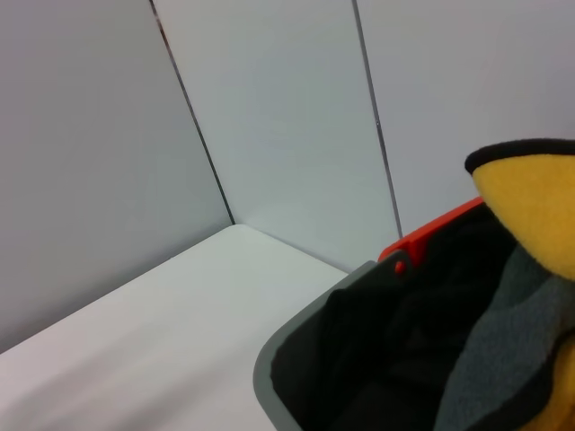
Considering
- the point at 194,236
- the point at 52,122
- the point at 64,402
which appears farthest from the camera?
the point at 194,236

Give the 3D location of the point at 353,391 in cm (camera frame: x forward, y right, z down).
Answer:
(25.7, 2.8, 8.2)

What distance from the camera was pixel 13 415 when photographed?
0.609 metres

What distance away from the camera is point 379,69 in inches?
18.04

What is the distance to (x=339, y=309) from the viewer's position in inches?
12.14

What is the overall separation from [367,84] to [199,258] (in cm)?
45.2

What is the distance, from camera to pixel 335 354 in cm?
29.6

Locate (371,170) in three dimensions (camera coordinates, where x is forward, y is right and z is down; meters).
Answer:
(0.539, 0.077, -0.047)

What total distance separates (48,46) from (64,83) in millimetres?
48

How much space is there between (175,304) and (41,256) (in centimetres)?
19.9

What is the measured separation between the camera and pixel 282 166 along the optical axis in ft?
2.246

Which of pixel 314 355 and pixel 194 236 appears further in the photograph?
pixel 194 236

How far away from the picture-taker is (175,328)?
2.234 feet

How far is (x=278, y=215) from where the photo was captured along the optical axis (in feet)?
2.536

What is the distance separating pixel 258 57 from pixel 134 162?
290mm

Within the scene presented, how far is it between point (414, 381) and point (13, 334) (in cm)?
68.9

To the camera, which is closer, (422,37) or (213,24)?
(422,37)

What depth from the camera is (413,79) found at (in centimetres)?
43.2

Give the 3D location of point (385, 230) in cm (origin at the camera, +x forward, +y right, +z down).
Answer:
(57.5, 9.8, 1.4)

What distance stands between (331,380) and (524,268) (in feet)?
0.362

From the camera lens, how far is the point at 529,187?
237 millimetres

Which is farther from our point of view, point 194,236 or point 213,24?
point 194,236

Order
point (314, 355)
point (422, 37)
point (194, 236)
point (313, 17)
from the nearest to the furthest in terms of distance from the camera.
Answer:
point (314, 355)
point (422, 37)
point (313, 17)
point (194, 236)
